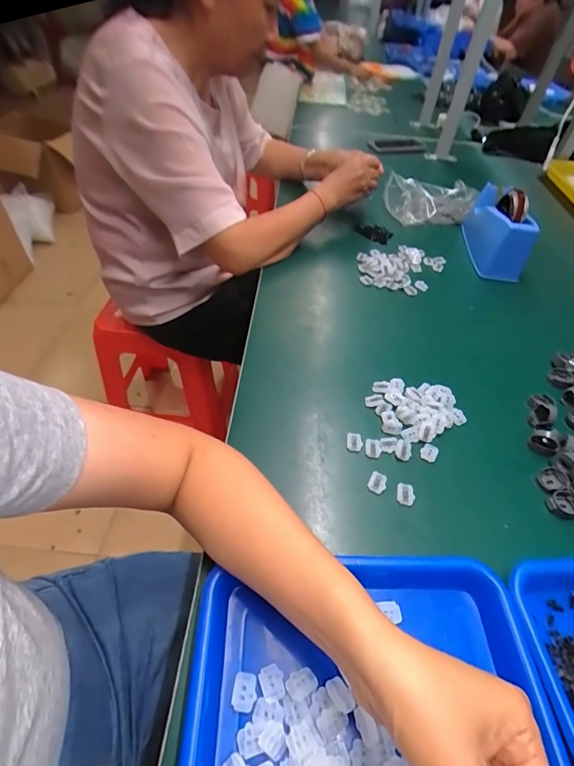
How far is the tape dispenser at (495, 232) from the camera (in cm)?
68.0
